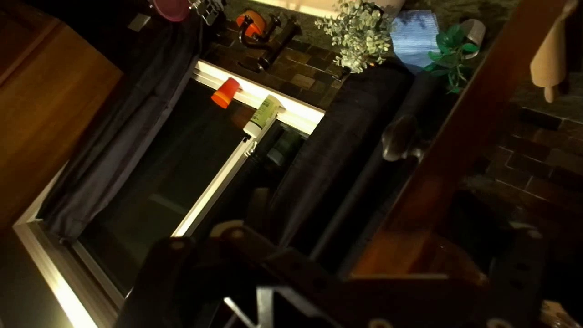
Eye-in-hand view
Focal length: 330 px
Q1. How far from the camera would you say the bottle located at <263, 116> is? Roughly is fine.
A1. 131 cm

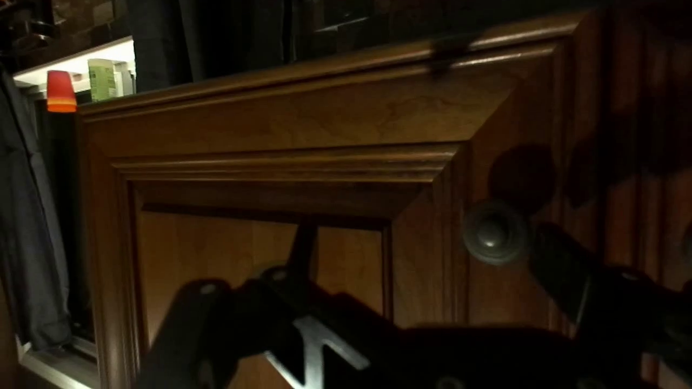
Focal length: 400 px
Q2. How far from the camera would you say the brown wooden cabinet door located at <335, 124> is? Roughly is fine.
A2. 23 cm

